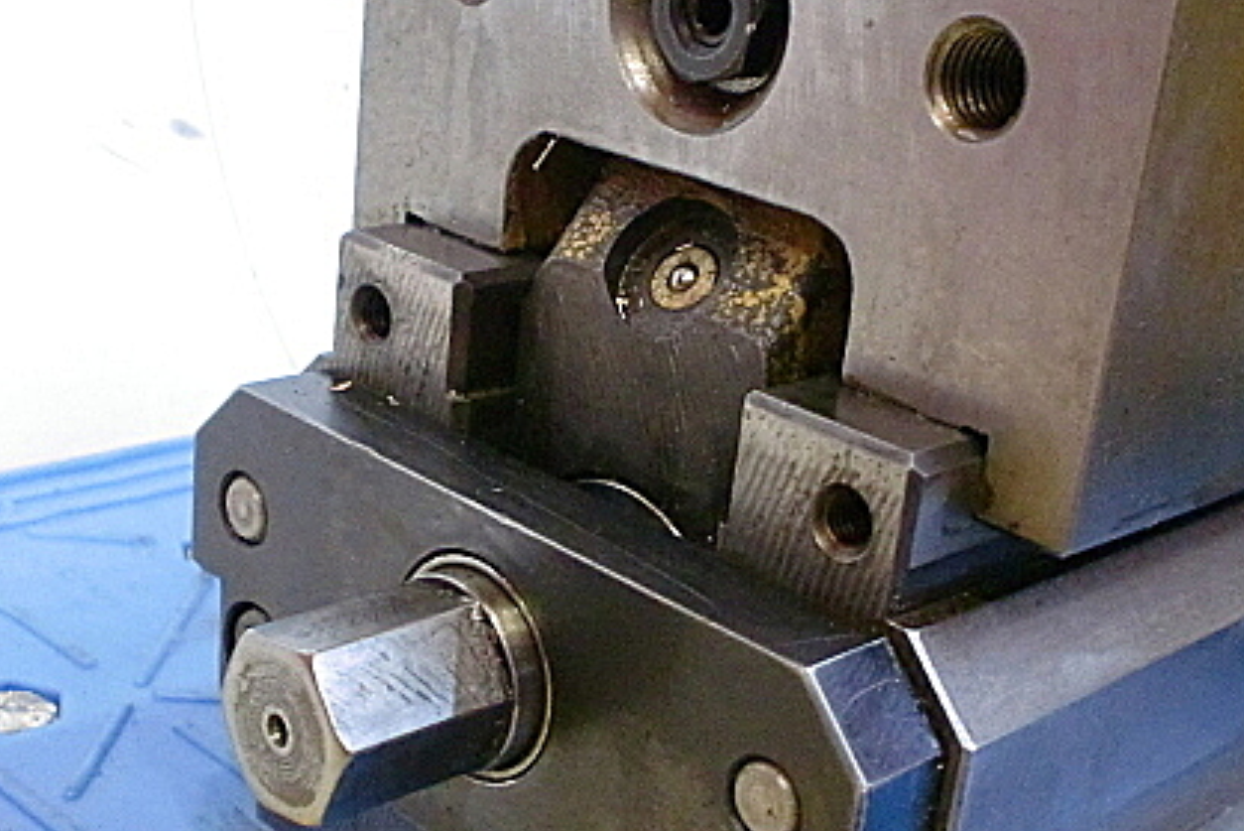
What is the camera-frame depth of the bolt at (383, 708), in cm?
21.0
